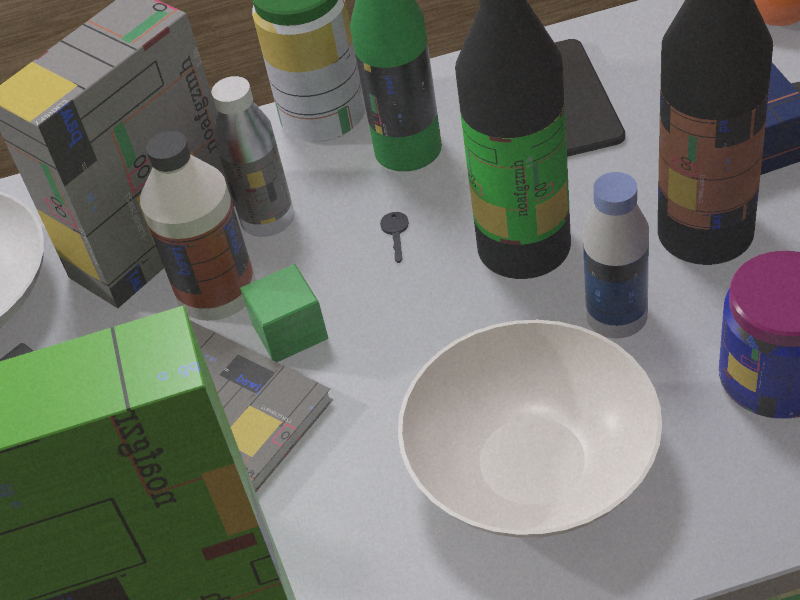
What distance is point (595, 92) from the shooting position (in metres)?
1.19

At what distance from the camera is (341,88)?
116.1 cm

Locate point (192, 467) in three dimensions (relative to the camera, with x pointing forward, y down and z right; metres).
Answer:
(0.666, 0.083, -0.103)

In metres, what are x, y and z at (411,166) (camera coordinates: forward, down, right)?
(1.157, -0.115, 0.010)

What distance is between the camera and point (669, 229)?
3.418 feet

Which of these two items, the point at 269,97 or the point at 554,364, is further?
the point at 269,97

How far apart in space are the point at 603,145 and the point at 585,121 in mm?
31

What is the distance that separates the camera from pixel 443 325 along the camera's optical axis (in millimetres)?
1041

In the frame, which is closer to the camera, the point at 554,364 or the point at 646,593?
the point at 646,593

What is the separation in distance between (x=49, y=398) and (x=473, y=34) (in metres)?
0.43

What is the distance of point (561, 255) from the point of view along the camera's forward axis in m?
1.06

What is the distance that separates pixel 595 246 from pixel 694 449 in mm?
158

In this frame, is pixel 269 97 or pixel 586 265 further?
pixel 269 97

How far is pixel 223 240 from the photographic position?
1.02 m

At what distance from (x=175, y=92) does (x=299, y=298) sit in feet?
0.62

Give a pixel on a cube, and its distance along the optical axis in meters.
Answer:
(284,313), 1.007 meters

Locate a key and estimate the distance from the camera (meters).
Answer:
[395, 230], 1.111 meters

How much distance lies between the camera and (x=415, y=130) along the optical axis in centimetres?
112.8

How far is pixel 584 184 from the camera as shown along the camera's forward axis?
1.12m
